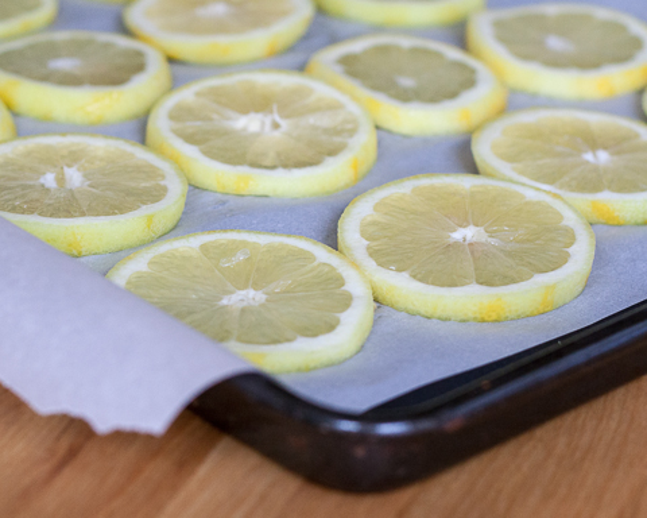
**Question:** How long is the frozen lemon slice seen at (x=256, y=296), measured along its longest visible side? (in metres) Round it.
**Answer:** 0.06m

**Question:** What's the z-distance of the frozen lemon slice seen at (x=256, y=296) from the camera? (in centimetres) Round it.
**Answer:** 28cm

